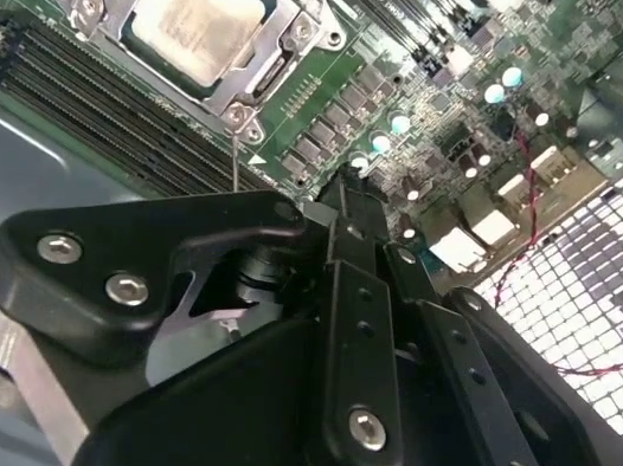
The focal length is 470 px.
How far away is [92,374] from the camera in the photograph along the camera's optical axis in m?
0.067

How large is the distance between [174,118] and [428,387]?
17.0 centimetres

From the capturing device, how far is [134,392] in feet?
0.222

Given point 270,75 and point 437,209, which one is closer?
point 270,75

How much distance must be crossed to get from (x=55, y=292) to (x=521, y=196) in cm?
20.0

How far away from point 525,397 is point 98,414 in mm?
80

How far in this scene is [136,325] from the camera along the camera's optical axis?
0.219ft

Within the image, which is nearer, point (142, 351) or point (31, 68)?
point (142, 351)

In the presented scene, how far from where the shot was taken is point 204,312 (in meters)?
0.102

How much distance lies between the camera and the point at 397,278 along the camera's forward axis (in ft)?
0.367

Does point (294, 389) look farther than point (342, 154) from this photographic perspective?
No

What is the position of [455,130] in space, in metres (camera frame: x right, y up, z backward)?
(0.066, 0.047, -0.212)

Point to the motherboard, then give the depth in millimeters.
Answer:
(440, 83), 183 millimeters

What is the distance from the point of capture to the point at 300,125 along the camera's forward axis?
0.212m

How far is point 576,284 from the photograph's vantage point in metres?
0.174

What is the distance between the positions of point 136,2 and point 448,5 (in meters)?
0.120

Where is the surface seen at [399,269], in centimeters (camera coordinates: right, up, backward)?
(2.2, -0.9, -11.6)

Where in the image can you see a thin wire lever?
[236,169]

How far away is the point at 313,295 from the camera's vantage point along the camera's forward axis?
10.2 cm
